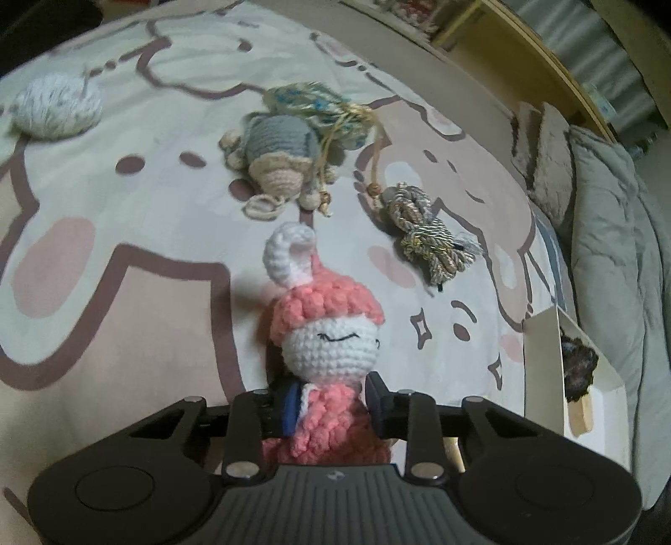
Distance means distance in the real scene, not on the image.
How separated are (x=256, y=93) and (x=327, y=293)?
24.1 centimetres

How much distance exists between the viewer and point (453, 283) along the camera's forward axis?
0.916ft

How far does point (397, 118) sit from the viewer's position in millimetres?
355

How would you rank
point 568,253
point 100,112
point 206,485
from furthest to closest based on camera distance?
point 568,253, point 100,112, point 206,485

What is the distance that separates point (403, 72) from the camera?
50.1 cm

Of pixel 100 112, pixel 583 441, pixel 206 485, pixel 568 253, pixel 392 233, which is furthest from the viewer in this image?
pixel 568 253

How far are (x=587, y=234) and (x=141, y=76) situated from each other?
809 millimetres

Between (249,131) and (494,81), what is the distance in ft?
4.013

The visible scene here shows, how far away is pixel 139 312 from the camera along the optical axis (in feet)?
0.434

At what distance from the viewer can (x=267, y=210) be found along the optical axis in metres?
0.200

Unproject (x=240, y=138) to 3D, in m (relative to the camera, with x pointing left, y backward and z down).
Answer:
(0.074, -0.211, -0.131)

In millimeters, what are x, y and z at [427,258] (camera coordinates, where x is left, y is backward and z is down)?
(-78, -253, -40)

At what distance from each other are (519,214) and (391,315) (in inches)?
14.22

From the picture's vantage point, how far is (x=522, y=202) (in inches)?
17.65

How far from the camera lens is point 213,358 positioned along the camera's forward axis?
0.146 meters

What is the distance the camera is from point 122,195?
0.484 feet

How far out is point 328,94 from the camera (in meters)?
0.181

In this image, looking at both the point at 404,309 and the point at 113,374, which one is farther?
the point at 404,309

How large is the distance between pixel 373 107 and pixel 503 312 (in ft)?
0.967

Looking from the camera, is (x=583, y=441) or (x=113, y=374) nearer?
(x=113, y=374)

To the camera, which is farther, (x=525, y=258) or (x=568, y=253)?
(x=568, y=253)

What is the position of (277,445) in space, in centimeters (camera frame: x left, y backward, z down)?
(2.3, -11.5, 5.5)

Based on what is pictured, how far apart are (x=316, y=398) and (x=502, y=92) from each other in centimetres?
134.3
